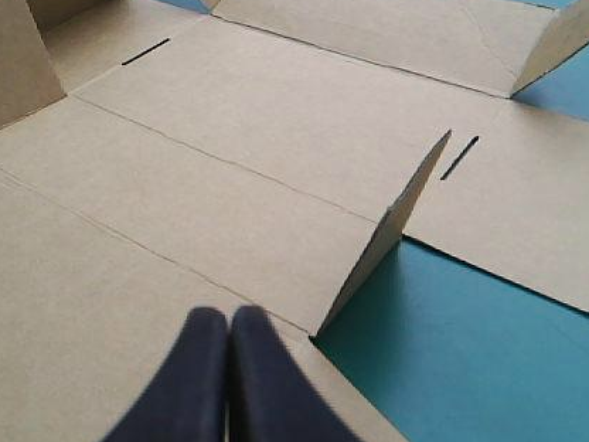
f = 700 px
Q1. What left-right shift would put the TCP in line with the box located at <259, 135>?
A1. 0.028 meters right

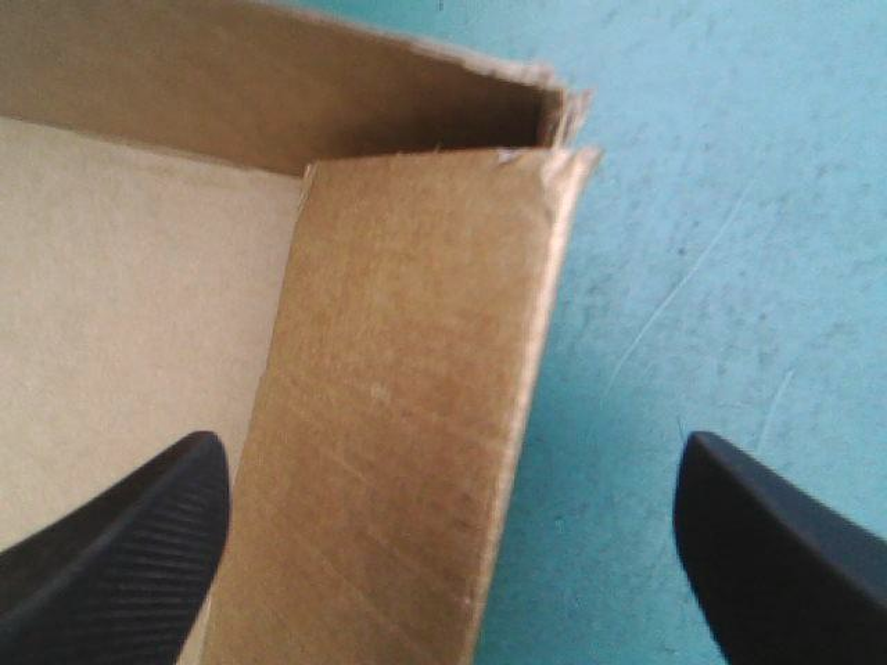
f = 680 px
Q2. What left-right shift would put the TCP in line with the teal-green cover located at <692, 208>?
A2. 0.077 meters right

